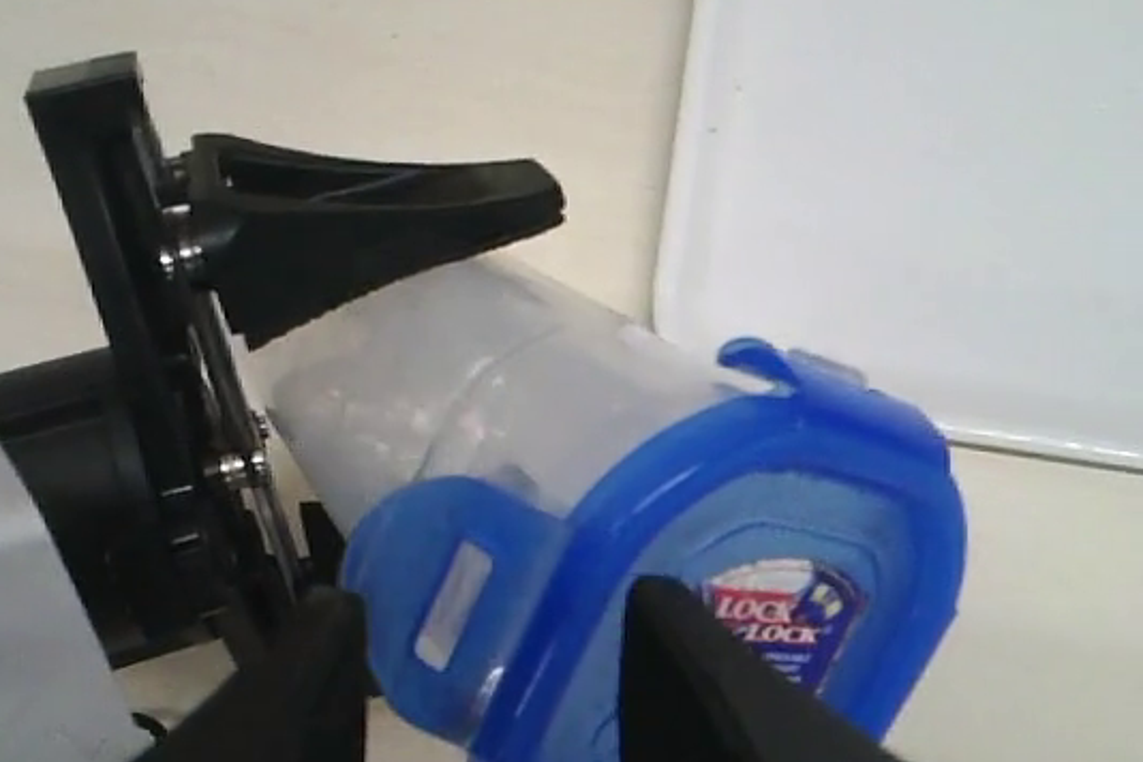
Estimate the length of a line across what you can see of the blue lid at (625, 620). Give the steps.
Real size ≈ 8.1 cm
Edge pixels: (444, 735), (933, 426)
Size in pixels = sqrt((933 - 444)^2 + (735 - 426)^2) = 578 px
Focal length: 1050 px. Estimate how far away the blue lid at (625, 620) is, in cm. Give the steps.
Depth = focal length * real size / size in pixels = 1050 * 8.1 / 578 = 14.7 cm
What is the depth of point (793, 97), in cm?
34.0
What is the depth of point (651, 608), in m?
0.106
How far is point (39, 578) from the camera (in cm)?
16.0
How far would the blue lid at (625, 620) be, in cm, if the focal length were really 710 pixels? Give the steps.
Depth = focal length * real size / size in pixels = 710 * 8.1 / 578 = 9.9 cm
